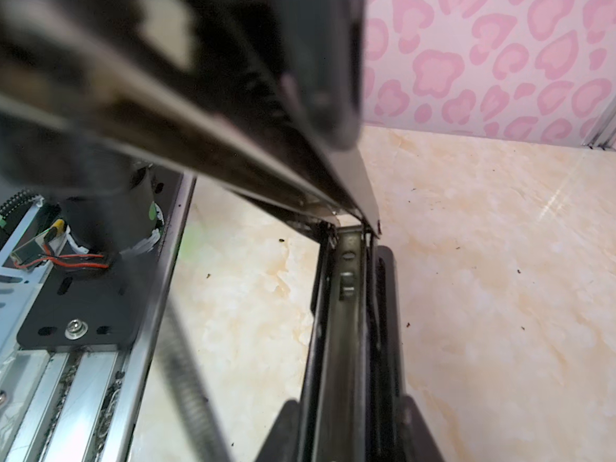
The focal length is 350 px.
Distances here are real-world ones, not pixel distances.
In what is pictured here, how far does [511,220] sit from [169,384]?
1.302 ft

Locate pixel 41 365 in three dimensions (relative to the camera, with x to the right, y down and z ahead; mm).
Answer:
(-174, 82, 257)

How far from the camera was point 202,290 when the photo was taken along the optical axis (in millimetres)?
308

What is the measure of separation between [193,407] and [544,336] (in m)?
0.301

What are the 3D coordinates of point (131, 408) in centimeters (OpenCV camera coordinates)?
(-11.2, 10.6, 24.6)

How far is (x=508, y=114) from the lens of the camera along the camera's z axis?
0.621 m

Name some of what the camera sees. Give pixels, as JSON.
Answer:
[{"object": "black lid", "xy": [323, 20]}, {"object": "stapler", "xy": [338, 327]}]

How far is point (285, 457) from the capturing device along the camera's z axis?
0.075 metres

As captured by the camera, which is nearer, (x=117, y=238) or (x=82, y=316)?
(x=82, y=316)

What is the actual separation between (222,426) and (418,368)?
0.488 feet

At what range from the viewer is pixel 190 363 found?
268 millimetres

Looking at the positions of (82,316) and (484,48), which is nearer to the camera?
(82,316)

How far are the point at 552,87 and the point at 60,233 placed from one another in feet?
2.429

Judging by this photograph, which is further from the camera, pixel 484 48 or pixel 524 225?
pixel 484 48

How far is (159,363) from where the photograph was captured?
26.6 centimetres

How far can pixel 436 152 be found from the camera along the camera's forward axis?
1.640 feet

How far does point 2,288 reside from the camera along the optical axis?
0.290 meters

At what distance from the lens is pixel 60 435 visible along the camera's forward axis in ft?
0.763
